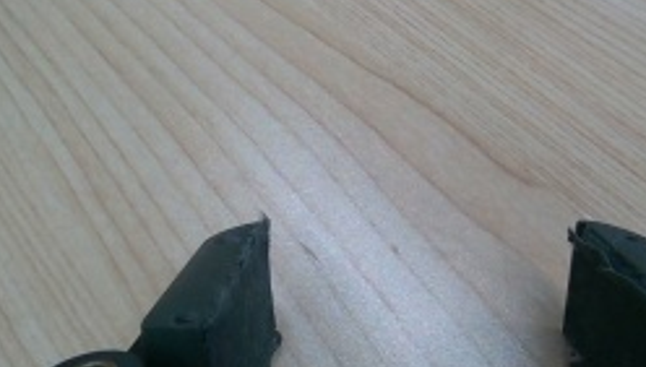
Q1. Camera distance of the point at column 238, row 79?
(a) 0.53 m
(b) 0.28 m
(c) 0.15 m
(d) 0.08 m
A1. (c) 0.15 m

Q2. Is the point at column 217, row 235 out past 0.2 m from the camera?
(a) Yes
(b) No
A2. (b) No

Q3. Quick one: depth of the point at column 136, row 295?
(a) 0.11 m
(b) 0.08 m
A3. (a) 0.11 m

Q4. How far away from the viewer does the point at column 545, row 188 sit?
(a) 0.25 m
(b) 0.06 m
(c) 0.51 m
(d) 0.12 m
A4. (d) 0.12 m

